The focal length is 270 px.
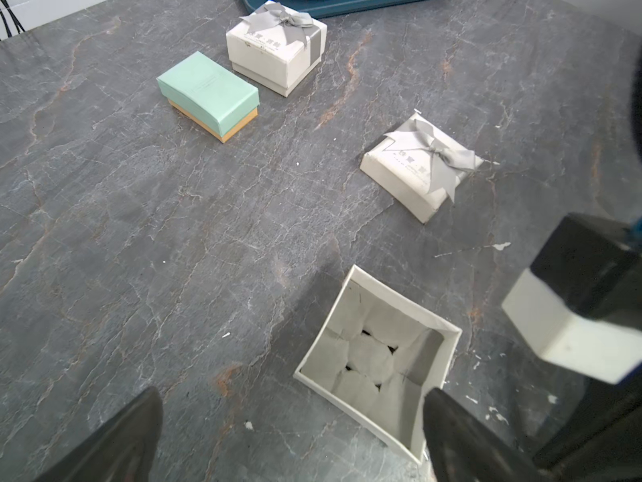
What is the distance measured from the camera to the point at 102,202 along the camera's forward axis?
206mm

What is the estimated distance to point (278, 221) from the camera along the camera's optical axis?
0.724 ft

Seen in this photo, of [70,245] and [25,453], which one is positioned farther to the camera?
[70,245]

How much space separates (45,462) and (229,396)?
0.346 ft

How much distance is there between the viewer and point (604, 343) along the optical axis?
9.9 centimetres

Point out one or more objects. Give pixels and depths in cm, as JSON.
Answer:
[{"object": "white bow box", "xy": [275, 45], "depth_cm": 25.5}, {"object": "mint box", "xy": [208, 93], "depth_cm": 23.0}]

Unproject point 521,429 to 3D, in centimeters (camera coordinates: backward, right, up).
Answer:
(-18.3, 12.4, -11.1)

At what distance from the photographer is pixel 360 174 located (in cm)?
25.3

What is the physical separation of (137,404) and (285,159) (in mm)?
209

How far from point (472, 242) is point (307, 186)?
144 mm

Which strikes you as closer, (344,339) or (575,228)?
(575,228)

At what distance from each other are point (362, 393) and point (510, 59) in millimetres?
401

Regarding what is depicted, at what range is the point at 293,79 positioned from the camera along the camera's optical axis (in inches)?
10.70

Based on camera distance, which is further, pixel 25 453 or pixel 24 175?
pixel 24 175

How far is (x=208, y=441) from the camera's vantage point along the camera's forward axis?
154 mm

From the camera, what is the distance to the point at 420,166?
9.23 inches

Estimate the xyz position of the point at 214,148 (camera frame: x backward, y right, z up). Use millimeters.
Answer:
(-243, -101, 81)

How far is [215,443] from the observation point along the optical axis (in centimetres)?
15.4
